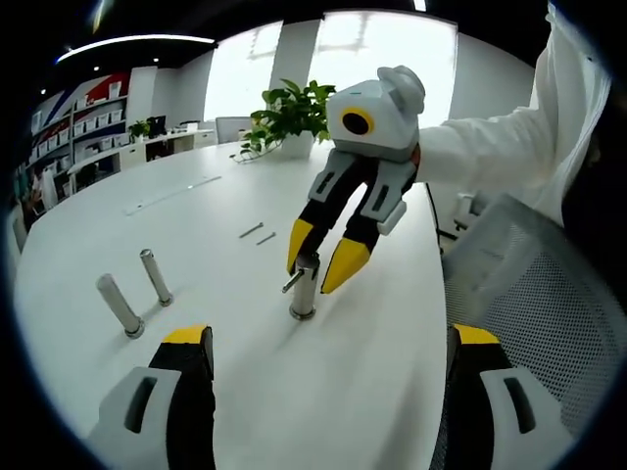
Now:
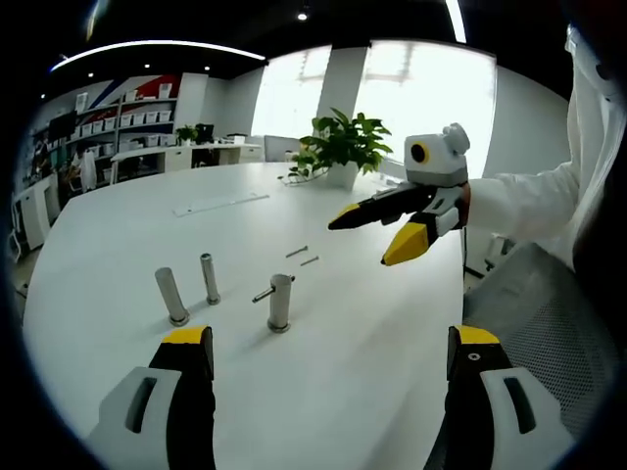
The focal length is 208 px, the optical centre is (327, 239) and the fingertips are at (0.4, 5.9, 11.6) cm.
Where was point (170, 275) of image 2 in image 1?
[112, 283]
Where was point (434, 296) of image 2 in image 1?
[410, 263]
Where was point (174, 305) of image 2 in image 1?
[125, 316]
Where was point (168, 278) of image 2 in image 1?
[111, 287]
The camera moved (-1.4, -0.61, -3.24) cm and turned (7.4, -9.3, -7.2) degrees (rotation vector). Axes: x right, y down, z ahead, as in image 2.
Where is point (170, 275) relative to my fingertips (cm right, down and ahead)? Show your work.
Same point in image 1: (112, 283)
Lens distortion: too large to triangulate
Depth by eye ≈ 15.2 cm
Right of the camera ≈ -14.8 cm
Down from the camera ≈ 3.5 cm
Offset = (right, down, depth) − fingertips = (-14.8, 3.5, 15.2) − (0.4, 5.9, 11.6) = (-15.2, -2.4, 3.6) cm
If I closed now, would that point be between the fingertips? no
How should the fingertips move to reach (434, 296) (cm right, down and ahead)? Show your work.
Same point in image 1: (410, 263)
Lens distortion: too large to triangulate
Depth by eye ≈ 30.6 cm
Right of the camera ≈ 17.8 cm
Down from the camera ≈ 9.5 cm
Offset = (right, down, depth) − fingertips = (17.8, 9.5, 30.6) − (0.4, 5.9, 11.6) = (17.4, 3.6, 19.0) cm
If I closed now, would that point be between the fingertips? no
